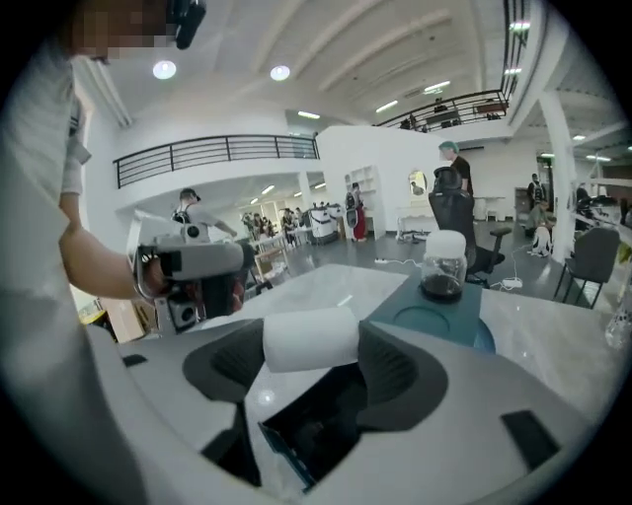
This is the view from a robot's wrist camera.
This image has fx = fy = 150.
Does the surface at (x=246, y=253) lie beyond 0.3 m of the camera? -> no
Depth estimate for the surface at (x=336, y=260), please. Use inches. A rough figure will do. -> 115 in
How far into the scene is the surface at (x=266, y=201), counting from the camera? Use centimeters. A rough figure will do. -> 599 cm
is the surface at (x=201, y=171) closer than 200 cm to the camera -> no
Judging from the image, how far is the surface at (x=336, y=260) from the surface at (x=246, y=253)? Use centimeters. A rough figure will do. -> 283 cm
